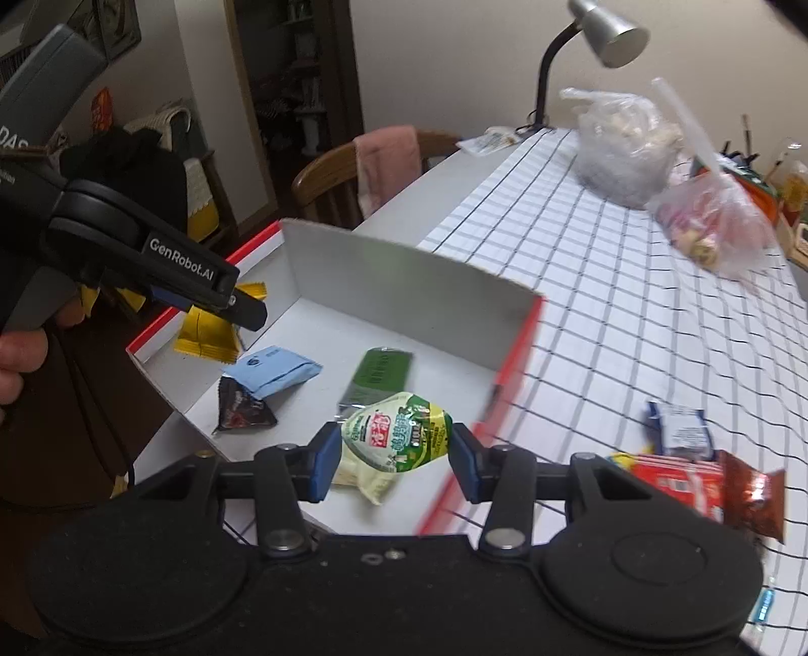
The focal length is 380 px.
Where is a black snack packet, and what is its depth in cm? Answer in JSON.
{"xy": [240, 411], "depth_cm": 30.7}
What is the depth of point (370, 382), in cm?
29.6
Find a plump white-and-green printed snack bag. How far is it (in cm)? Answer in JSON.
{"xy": [399, 433], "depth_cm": 13.3}
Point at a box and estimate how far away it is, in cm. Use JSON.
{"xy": [343, 294], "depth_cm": 39.5}
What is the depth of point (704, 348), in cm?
33.8
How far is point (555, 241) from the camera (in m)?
0.492
